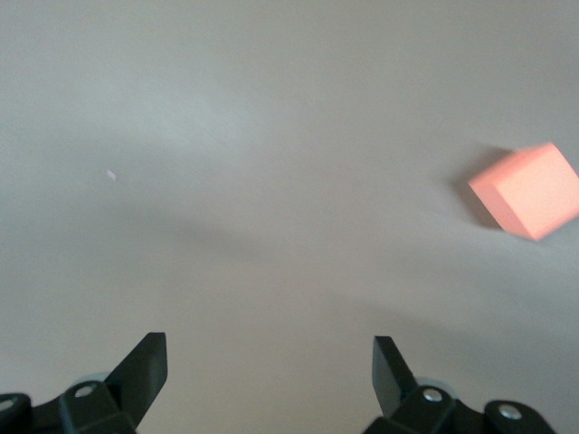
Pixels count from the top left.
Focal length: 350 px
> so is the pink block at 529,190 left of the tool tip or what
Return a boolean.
False
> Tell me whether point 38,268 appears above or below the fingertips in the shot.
Above
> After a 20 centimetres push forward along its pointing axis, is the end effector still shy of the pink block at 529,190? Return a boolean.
False
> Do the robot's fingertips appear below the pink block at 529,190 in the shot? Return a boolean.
True
